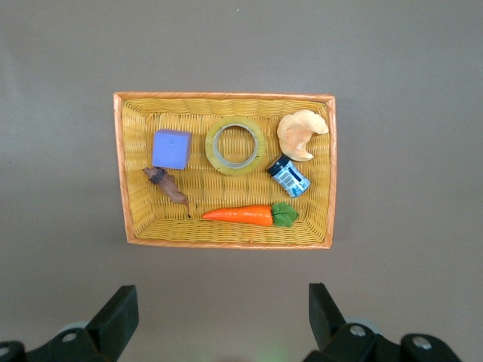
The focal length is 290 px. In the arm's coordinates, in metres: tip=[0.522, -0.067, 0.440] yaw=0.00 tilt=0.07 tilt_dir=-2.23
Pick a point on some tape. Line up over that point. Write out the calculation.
Tape: at (234, 169)
Spot straight below the gripper: (244, 175)
Error right in the picture ≈ -0.017 m
Error up in the picture ≈ 0.018 m
Picture right, in the arm's axes = (cos(yaw), sin(yaw)) = (cos(0.00), sin(0.00)) = (1.000, 0.000)
Picture up, in the arm's axes = (-sin(yaw), cos(yaw)) = (0.000, 1.000)
Move = error right · picture right + error up · picture up = -0.017 · (1.000, 0.000) + 0.018 · (0.000, 1.000) = (-0.017, 0.018) m
Target = tip + move = (0.522, -0.067) + (-0.017, 0.018) = (0.505, -0.049) m
Length of the move = √((-0.017)² + 0.018²) = 0.025 m
Lined up to begin with (within 0.02 m)? 0.025 ≥ 0.02, so no
